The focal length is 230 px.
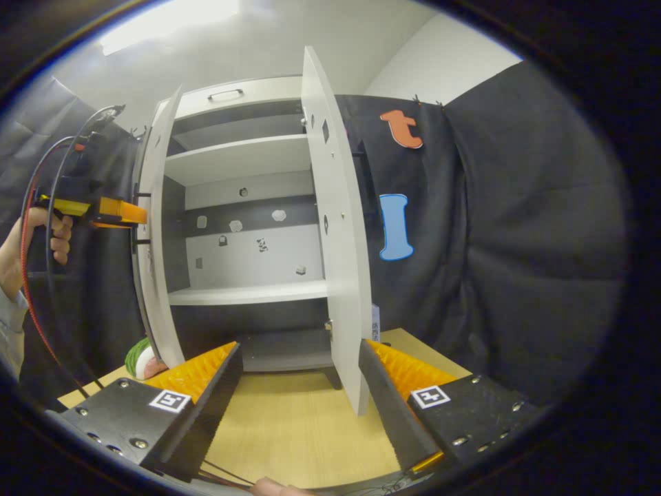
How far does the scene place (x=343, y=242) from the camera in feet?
0.962

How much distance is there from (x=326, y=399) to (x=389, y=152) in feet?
3.308

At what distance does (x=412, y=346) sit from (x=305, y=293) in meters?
0.523

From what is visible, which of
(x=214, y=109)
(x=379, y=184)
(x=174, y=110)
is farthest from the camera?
(x=379, y=184)

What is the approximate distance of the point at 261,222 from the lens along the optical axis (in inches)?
28.23

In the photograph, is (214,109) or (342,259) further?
(214,109)

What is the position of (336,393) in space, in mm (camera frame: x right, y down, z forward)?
(32, 433, 469)

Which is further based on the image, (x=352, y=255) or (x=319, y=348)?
(x=319, y=348)

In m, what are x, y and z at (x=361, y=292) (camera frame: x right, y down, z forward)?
(0.036, 0.056, 0.242)

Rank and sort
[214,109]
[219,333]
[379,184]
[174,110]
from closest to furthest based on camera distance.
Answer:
[174,110], [214,109], [219,333], [379,184]

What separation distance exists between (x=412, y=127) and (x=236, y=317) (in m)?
1.190

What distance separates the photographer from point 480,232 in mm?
820

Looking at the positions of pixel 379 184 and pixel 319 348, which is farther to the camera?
pixel 379 184

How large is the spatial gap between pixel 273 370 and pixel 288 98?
847 mm

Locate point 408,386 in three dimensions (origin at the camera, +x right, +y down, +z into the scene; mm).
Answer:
(44, 79, 87)

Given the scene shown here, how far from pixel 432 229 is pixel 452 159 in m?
0.403

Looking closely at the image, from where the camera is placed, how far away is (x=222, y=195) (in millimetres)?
682

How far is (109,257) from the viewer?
0.602 m

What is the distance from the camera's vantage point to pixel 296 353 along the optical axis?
546mm

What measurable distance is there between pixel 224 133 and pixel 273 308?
2.395 feet

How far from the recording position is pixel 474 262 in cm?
83.9

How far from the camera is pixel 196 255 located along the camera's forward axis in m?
0.650

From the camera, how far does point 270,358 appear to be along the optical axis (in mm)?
511
